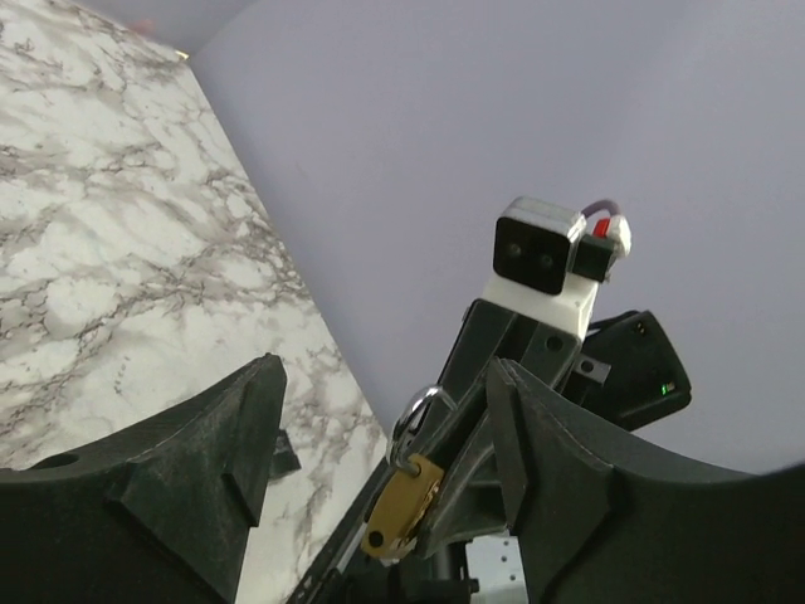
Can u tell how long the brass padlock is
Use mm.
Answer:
36 mm
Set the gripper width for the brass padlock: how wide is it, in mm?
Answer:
17 mm
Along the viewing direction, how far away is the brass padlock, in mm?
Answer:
172 mm
